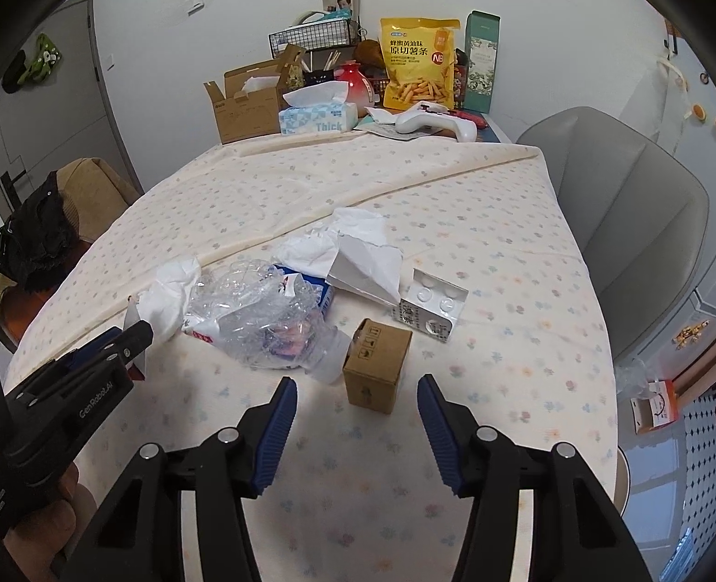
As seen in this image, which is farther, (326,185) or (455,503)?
(326,185)

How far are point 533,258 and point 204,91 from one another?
1.306 m

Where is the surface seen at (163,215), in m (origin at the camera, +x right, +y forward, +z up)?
(-0.291, 0.343, 0.119)

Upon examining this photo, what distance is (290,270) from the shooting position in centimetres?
20.1

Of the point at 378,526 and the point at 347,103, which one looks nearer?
the point at 378,526

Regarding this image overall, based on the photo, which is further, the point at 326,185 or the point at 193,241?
the point at 326,185

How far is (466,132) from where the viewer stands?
41.3cm

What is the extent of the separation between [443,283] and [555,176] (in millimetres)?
523

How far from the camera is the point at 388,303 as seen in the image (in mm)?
176

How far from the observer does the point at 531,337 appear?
0.179m

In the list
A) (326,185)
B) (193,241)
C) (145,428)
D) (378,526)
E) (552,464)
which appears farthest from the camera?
(326,185)

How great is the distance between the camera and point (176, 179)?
1.413 feet

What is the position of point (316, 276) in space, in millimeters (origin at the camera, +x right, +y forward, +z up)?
(-29, 195, 10)

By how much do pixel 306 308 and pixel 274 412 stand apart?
79mm

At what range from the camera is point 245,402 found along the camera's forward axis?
0.161m

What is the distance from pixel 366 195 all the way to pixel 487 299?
0.175 m

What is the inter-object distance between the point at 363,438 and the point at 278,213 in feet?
0.804

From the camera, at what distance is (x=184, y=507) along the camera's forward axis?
0.110m

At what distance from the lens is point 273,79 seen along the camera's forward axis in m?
0.454

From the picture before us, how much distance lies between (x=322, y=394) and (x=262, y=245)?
0.163m

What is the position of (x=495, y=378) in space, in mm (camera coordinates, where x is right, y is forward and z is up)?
(89, 162, -55)

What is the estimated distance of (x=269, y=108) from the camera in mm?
492

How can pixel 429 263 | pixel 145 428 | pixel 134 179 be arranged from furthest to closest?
1. pixel 134 179
2. pixel 429 263
3. pixel 145 428
